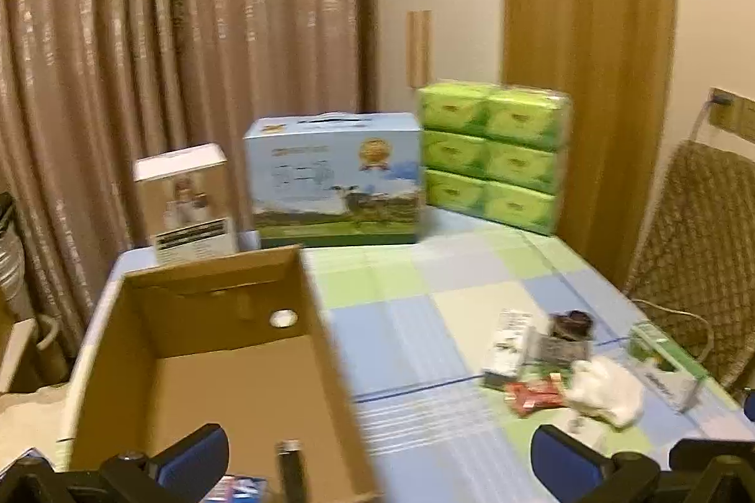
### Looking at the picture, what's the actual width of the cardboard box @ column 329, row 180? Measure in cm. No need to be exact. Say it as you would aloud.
twenty-seven centimetres

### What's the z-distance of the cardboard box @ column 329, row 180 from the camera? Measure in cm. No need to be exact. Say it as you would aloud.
seventy-one centimetres

